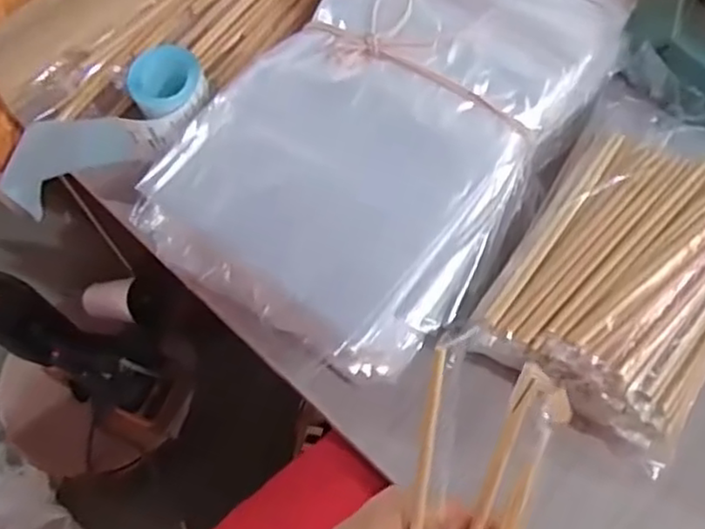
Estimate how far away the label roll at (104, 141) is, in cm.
56.8
